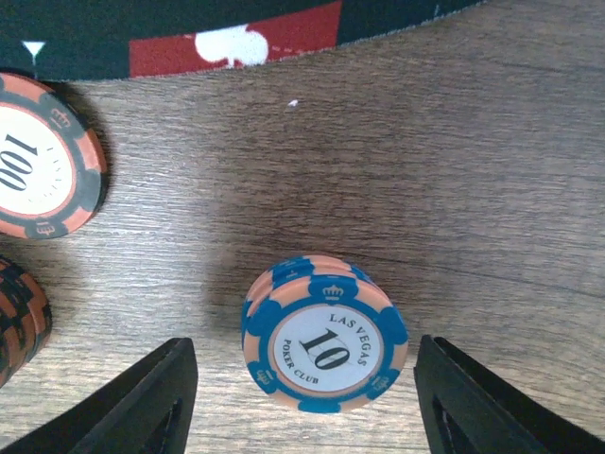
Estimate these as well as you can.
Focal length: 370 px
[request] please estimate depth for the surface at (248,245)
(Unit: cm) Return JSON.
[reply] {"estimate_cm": 9.8}
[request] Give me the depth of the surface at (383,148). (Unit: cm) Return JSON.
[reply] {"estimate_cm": 8.9}
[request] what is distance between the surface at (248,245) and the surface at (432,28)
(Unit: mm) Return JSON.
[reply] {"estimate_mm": 67}
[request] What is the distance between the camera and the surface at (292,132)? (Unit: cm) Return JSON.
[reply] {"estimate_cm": 8.8}
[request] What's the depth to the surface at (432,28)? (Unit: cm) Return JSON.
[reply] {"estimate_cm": 8.0}
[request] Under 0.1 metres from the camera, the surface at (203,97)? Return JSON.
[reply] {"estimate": true}
